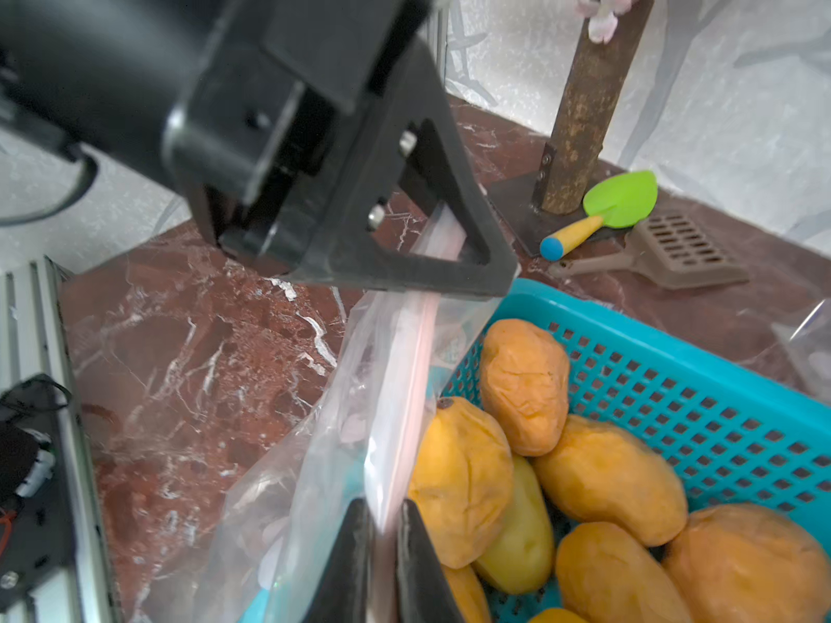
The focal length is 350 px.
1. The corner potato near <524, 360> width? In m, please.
0.055 m
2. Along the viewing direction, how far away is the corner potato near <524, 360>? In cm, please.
22.4 cm
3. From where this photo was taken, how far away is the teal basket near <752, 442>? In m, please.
0.208 m
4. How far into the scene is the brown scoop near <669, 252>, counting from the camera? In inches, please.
14.5 in
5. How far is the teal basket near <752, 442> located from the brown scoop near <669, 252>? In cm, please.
22.3 cm
